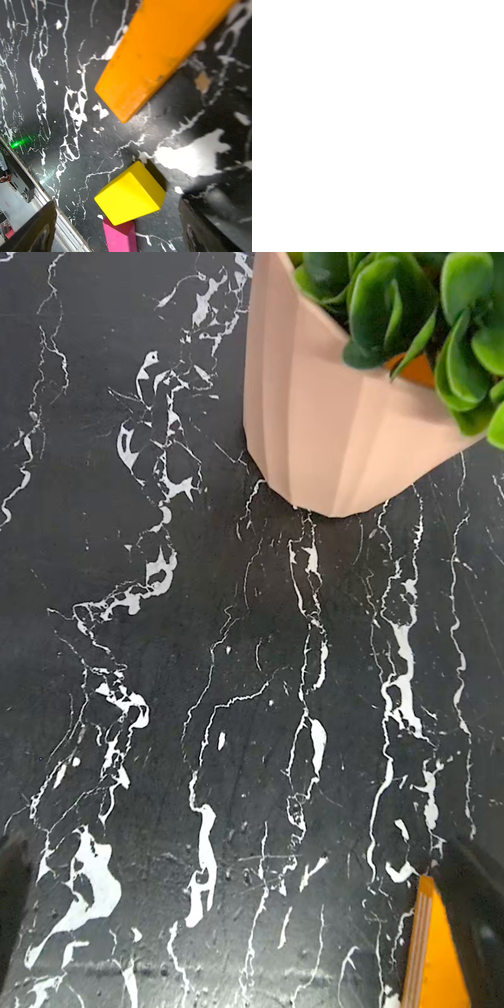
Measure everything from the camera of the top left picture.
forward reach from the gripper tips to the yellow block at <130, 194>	0.9 centimetres
